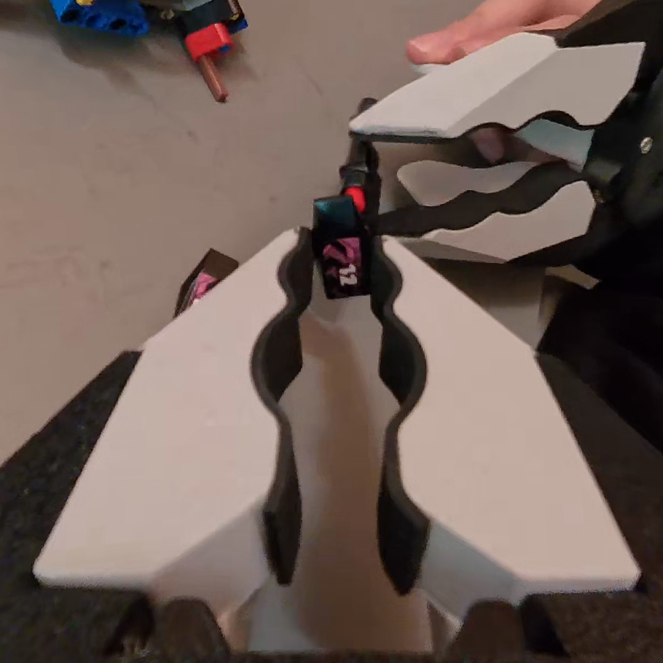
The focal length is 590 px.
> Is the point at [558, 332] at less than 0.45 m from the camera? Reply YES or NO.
YES
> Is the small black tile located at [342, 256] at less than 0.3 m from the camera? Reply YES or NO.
YES
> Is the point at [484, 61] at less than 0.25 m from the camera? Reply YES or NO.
YES
